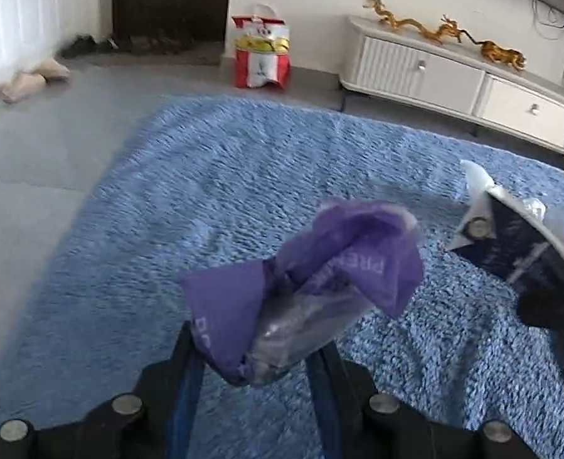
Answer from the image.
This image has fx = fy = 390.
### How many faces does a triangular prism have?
A triangular prism has five faces.

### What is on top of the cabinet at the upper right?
A golden dragon figurine

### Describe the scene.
A gripper holds a crumpled purple wrapper above a blue, textured rug or cloth, with another dark and white wrapper off to the right. Behind it are a grey floor, a red and white bag, and a low white cabinet with a golden dragon ornament on top.

### Not the pixel distance, the real one: how far is the spot at pixel (x=542, y=71) from the spot at pixel (x=228, y=58)?
1.70 m

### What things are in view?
A purple wrapper, a dark and white wrapper, black gripper parts, a blue rug or cloth, a red and white bag, a white cabinet and a golden dragon ornament are in view.

